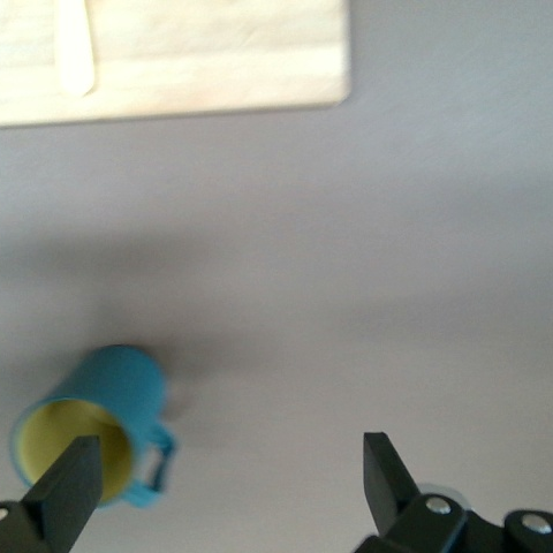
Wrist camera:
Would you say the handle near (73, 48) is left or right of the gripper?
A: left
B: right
A
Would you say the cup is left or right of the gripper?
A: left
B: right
A
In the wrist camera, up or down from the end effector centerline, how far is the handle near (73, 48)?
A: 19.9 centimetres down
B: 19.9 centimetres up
B
